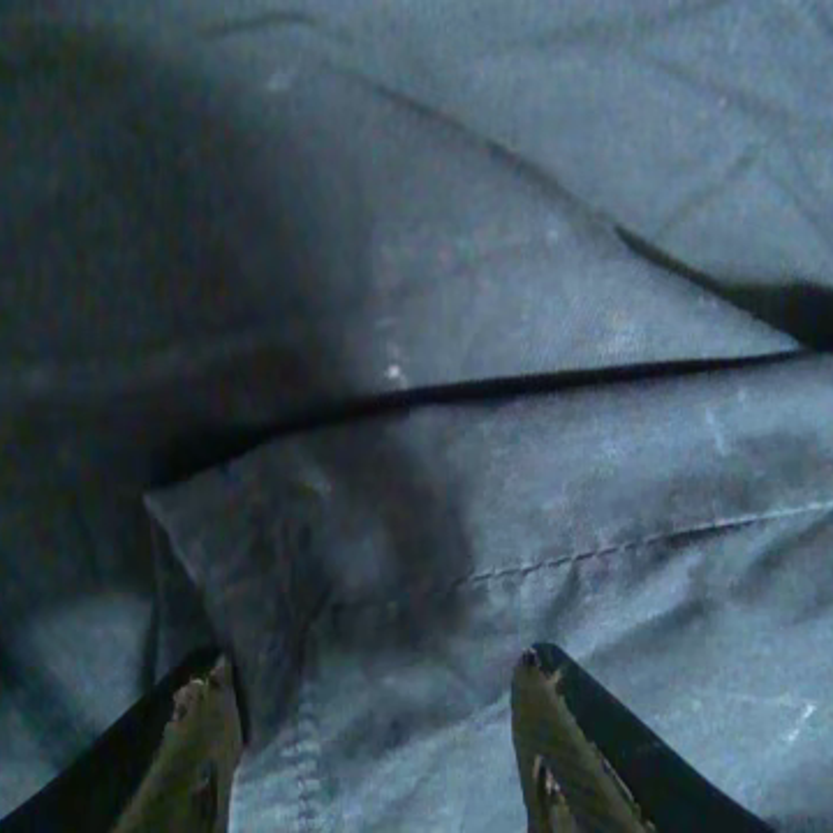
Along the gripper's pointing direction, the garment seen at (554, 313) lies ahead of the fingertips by 4.8 centimeters.
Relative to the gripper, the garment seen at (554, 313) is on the right.
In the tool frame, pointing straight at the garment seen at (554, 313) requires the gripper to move up.
